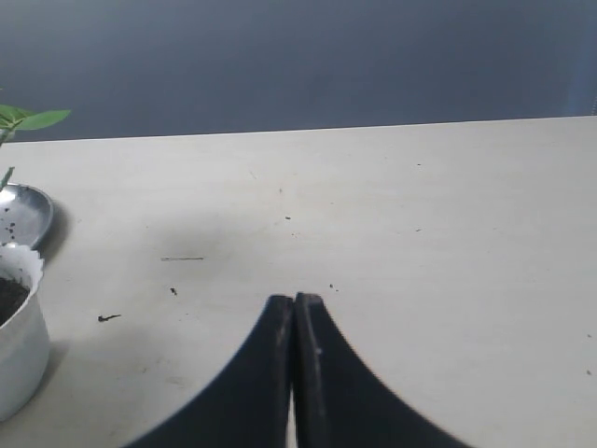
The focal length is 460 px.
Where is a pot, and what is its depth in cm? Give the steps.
Location: (23, 333)
Endpoints: (24, 245), (24, 403)
Size in the image = 403 - 245 = 158 px
Physical size: about 10.7 cm
Distance from the camera = focal length * physical size / size in the image = 460 * 10.7 / 158 = 31.2 cm
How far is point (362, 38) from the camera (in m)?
0.871
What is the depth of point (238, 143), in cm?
64.2
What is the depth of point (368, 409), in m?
0.069
